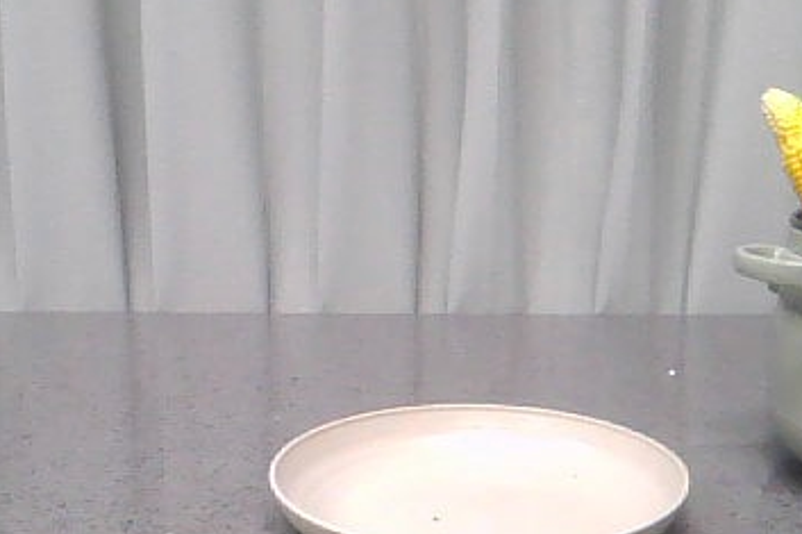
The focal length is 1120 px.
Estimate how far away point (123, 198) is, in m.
0.96
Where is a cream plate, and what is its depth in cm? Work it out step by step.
Position in the image: (437, 489)
Opposite edges: (273, 494), (684, 494)
Apparent span = 684 - 273 = 411 px
Actual span ~ 18.4 cm
Distance from the camera = focal length * actual span / apparent span = 1120 * 18.4 / 411 = 50.1 cm
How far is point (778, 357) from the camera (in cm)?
58.8
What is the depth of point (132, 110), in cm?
94.0
